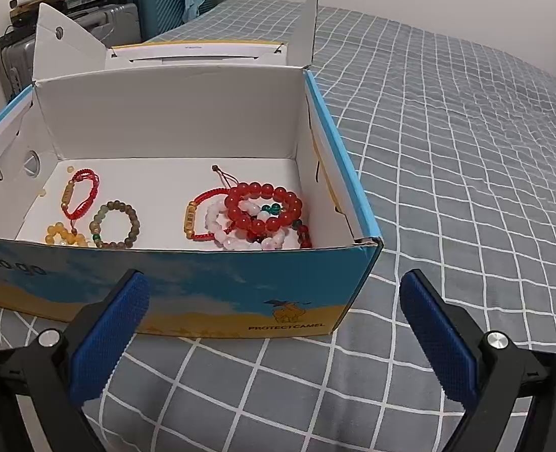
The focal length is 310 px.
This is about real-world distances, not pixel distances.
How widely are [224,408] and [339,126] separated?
411 mm

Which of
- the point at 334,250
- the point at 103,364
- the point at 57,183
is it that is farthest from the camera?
the point at 57,183

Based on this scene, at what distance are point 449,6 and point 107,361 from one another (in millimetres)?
1339

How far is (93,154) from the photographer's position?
13.82 inches

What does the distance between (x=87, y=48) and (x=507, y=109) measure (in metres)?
0.966

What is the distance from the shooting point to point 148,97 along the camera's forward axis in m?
0.305

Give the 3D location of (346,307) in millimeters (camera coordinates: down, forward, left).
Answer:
(56, 202, -46)

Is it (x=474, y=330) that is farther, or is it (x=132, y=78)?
(x=132, y=78)

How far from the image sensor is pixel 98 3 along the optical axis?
0.670 metres

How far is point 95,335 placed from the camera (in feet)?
0.233

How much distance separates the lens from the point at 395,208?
32.9cm

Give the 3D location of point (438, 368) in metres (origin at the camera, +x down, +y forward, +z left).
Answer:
(0.044, 0.078, -0.047)

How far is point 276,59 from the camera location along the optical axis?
501 mm

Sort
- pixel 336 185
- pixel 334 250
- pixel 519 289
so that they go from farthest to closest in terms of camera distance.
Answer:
pixel 519 289 → pixel 336 185 → pixel 334 250

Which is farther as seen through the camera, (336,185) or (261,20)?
(261,20)

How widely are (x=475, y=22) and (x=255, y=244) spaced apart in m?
1.229

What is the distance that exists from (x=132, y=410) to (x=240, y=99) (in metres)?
0.314

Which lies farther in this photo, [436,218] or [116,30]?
[116,30]

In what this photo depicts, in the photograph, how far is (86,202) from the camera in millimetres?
297

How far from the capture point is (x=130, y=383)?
192 millimetres

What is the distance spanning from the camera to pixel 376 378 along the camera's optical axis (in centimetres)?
20.7

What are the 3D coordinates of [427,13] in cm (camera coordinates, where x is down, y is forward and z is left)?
(-79.3, 88.5, -58.4)

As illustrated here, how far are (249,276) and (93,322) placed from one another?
0.092 meters
